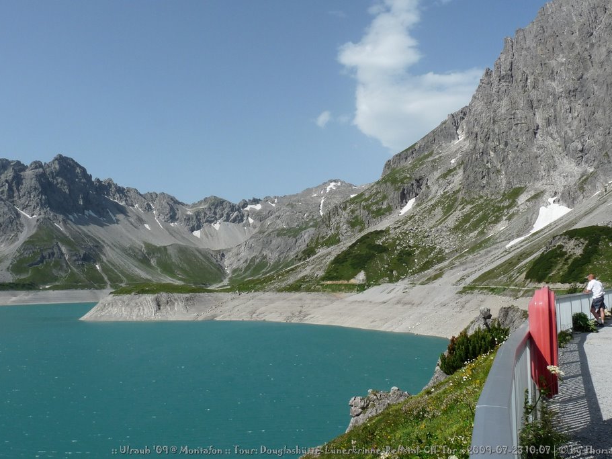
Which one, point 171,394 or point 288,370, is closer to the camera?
point 171,394

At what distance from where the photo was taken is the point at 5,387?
63758mm

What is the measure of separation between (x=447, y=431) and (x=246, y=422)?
34.9 m

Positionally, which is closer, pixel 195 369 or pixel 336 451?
pixel 336 451

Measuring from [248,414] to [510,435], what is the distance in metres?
44.1

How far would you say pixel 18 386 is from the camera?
211ft

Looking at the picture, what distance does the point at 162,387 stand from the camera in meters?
61.7

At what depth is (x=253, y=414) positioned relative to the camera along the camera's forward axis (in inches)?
1841

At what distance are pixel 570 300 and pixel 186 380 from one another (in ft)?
172

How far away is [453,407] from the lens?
15.1 metres

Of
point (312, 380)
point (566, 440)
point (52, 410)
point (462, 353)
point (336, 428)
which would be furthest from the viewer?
point (312, 380)

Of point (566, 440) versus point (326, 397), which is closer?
point (566, 440)

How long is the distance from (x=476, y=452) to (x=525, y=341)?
675 cm

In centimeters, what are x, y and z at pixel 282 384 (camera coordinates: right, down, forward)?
(-276, 1825, 5928)

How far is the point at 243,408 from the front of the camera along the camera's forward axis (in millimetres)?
48883

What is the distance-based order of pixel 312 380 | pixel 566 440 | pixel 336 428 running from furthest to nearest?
pixel 312 380 → pixel 336 428 → pixel 566 440

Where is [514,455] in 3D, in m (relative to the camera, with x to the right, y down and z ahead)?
(2.60, 2.82, 6.27)

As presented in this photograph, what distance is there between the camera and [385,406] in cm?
3057

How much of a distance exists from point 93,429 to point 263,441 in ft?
55.8

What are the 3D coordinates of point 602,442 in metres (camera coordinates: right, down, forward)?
(5.95, 4.27, 10.10)

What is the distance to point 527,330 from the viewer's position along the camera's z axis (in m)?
13.6

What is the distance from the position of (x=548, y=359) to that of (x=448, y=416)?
320cm

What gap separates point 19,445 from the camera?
136 feet
